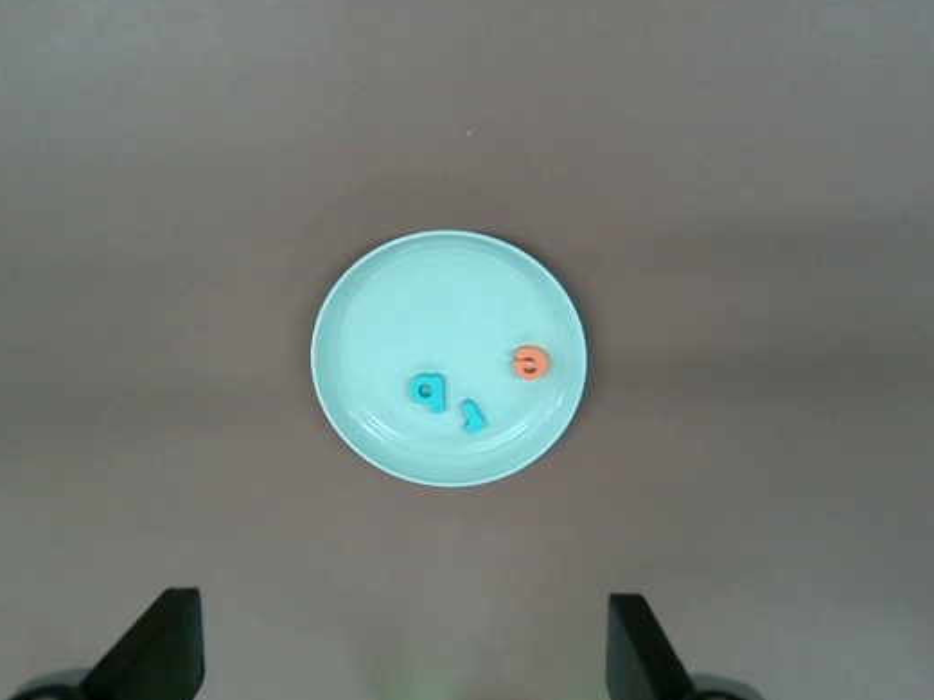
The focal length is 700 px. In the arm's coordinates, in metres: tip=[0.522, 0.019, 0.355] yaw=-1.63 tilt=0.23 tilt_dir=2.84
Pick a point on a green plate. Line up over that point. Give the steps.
Green plate: pixel (365, 307)
Where the gripper would land: (463, 275)
Gap right in the image ~ -0.072 m
Gap up in the image ~ -0.024 m
Image right, in the arm's axes = (cos(yaw), sin(yaw)) = (cos(-1.63), sin(-1.63)) = (-0.059, -0.998)
Image up, in the arm's axes = (-sin(yaw), cos(yaw)) = (0.998, -0.059)
Move = gap right * image right + gap up * image up = -0.072 * (-0.059, -0.998) + (-0.024) * (0.998, -0.059) = (-0.020, 0.073) m
New position = tip + move = (0.522, 0.019) + (-0.020, 0.073) = (0.502, 0.092) m
Distance to move = sqrt((-0.020)**2 + 0.073**2) = 0.076 m
Lined up before the move (within 0.02 m)? 0.076 >= 0.02, so no
